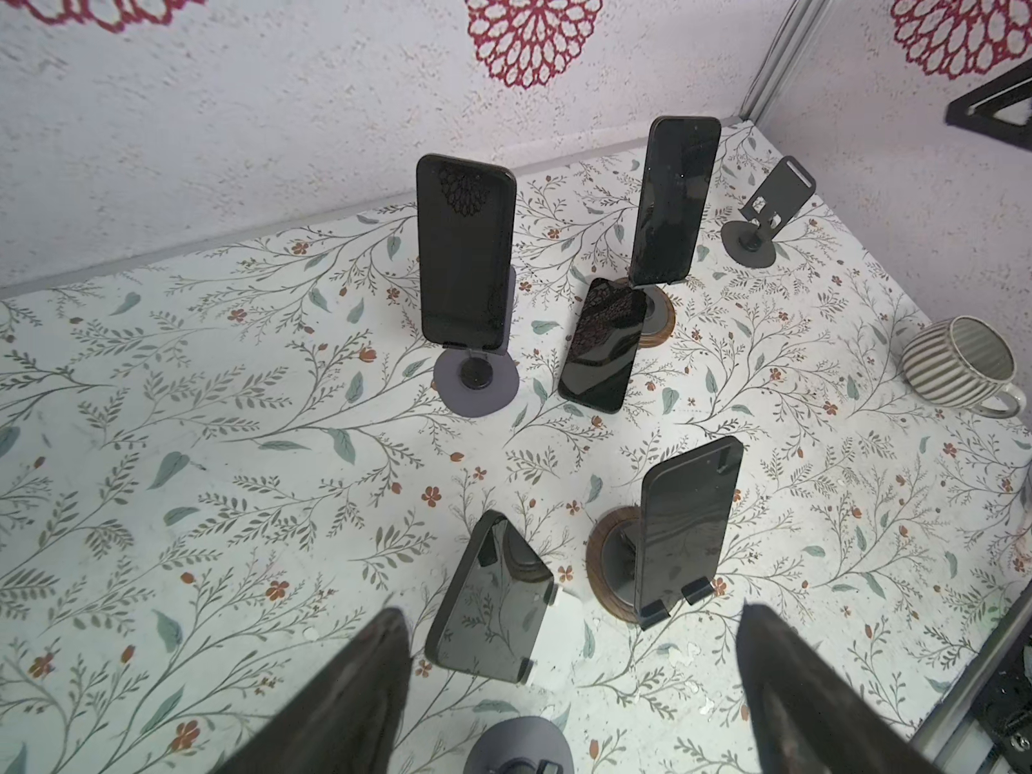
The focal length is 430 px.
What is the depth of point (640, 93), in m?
0.647
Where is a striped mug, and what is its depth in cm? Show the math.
Position in the image: (958, 364)
Endpoints: (957, 407), (977, 318)
Span in pixels = √((977 − 957)² + (407 − 318)²) = 91 px
Physical span ≈ 10.7 cm
Distance = focal length × physical span / span in pixels = 430 × 10.7 / 91 = 50.6 cm
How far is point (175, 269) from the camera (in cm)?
42.9
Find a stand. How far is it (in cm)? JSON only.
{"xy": [786, 189], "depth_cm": 53.4}
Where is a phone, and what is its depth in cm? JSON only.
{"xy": [683, 140], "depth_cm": 38.4}
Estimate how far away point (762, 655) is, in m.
0.076
